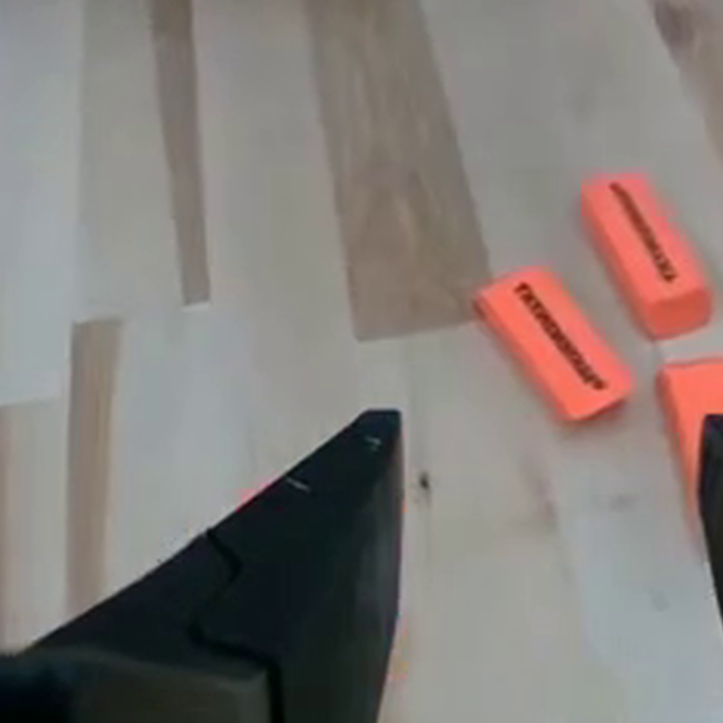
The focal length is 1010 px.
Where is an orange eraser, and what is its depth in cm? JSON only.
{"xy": [557, 344], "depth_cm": 29.4}
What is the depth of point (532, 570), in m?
0.266
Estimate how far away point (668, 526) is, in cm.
27.2
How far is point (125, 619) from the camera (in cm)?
6.4
